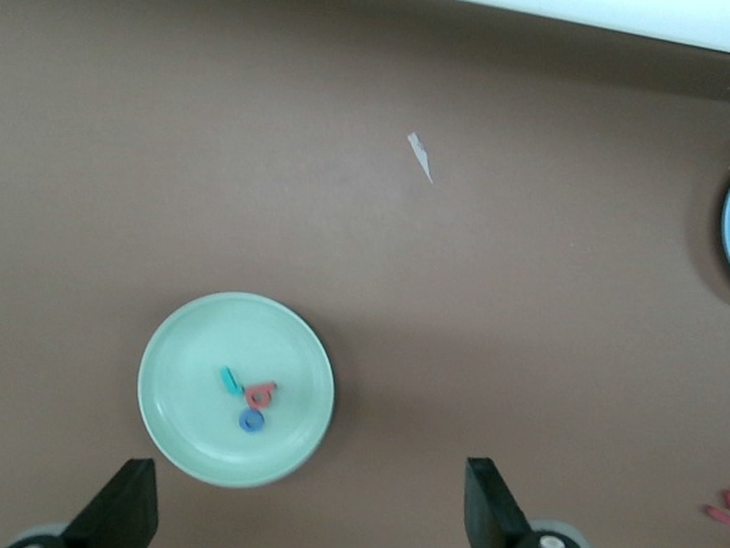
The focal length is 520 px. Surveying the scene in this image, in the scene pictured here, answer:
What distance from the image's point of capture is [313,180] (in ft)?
1.77

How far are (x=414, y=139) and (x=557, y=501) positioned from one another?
0.42 m

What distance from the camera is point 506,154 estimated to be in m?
0.55

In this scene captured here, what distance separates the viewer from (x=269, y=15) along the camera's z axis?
1.725 feet

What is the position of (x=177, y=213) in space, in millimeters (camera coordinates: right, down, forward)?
(-195, -62, 535)

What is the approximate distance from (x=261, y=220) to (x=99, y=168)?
0.18m

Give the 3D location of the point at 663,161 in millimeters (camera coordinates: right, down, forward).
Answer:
(310, -117, 552)

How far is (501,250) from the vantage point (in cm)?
55.2

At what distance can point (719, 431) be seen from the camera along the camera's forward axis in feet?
1.88

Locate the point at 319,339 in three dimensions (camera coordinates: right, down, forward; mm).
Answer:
(-49, 69, 550)

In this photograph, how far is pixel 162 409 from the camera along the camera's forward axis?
0.53 meters

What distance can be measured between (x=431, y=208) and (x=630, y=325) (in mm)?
247

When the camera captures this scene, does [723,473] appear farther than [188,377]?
Yes

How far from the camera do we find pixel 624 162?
0.55m

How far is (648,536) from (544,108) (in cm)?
47.4

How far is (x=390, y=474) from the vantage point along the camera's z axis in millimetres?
561

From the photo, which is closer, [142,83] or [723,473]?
[142,83]

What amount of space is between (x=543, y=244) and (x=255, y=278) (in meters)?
0.30

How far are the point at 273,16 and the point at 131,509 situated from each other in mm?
511

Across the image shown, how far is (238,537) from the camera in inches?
21.99
